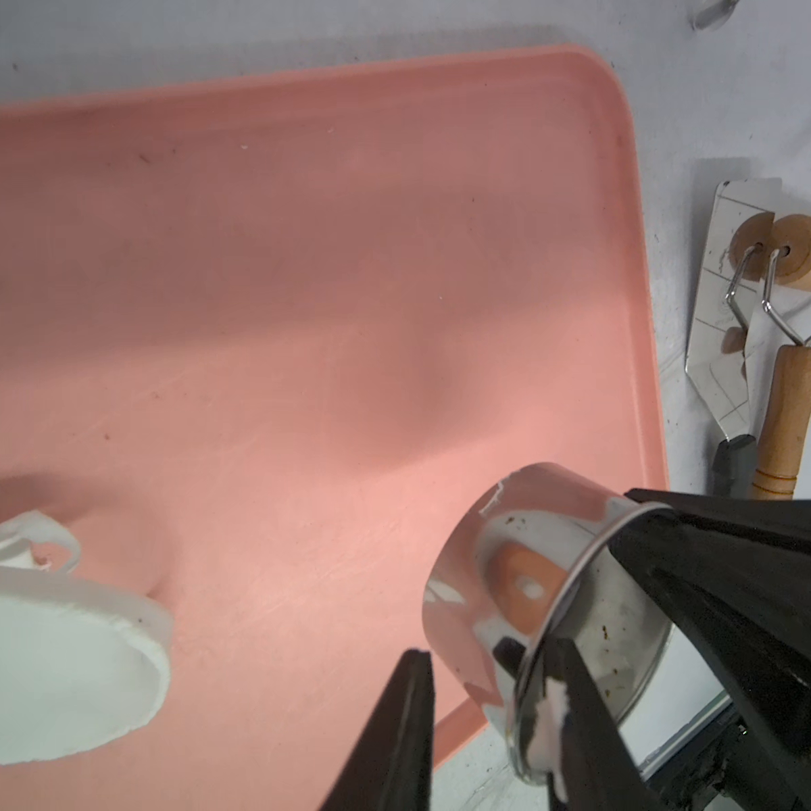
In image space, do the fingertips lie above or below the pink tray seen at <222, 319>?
below
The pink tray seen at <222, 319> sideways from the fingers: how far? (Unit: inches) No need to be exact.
3 left
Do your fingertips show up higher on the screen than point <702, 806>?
yes
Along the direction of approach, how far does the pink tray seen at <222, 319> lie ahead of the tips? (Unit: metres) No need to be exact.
0.08
